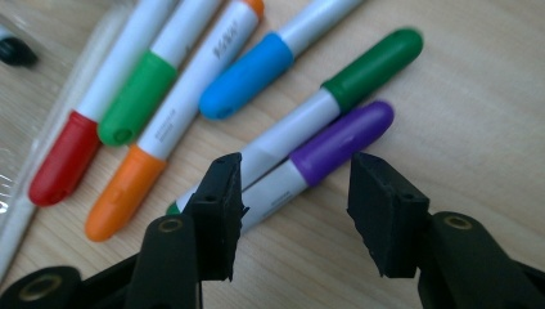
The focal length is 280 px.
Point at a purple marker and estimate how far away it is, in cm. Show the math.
Location: (357, 129)
Edges: (249, 207), (391, 107)
Size in pixels = √((391 − 249)² + (207 − 107)²) = 174 px
Actual size ≈ 7.3 cm
Depth = focal length × actual size ÷ size in pixels = 280 × 7.3 ÷ 174 = 11.7 cm
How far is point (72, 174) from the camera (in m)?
0.13
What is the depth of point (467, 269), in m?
0.05
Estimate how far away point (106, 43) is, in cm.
14.2
